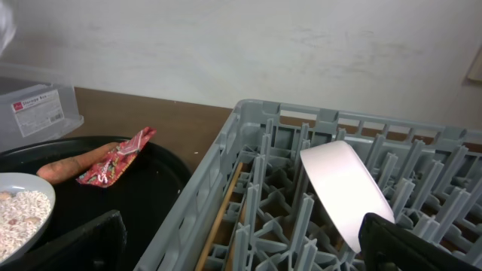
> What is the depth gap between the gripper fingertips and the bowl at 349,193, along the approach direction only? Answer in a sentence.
Along where the gripper points, the separation between its tips and the bowl at 349,193 is 11.2 cm.
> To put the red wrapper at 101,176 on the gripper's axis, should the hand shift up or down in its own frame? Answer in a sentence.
For pointing at the red wrapper at 101,176, the required vertical shift in the tool frame is down.
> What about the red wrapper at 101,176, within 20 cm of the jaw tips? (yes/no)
No.
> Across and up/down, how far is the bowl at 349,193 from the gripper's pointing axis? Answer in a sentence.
To center the bowl at 349,193 on the tool axis, the gripper moves 10.2 cm right and 7.2 cm down.
